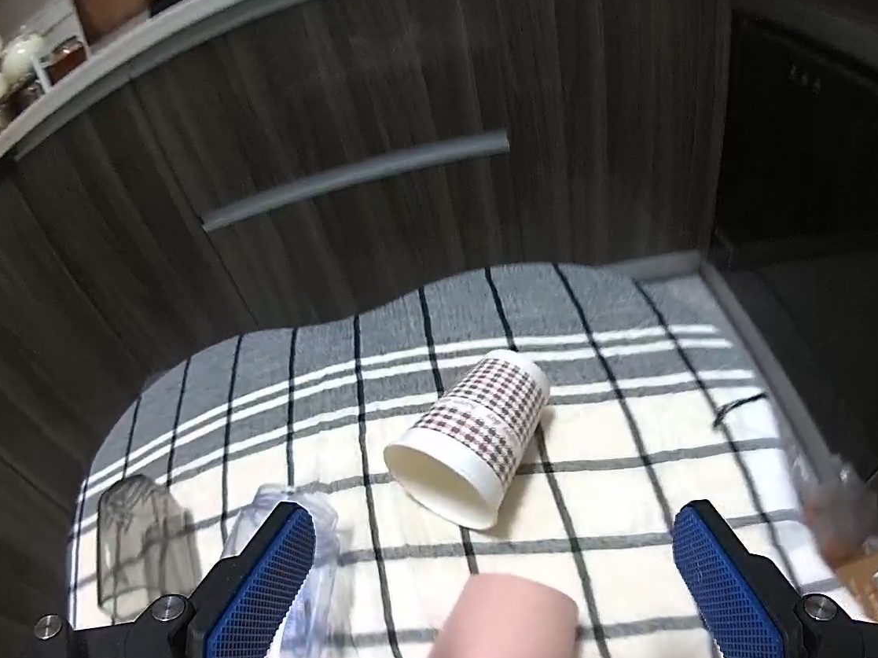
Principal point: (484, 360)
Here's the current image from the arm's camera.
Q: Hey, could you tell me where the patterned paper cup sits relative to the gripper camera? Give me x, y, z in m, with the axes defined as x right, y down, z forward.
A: (-0.012, 0.035, 0.251)
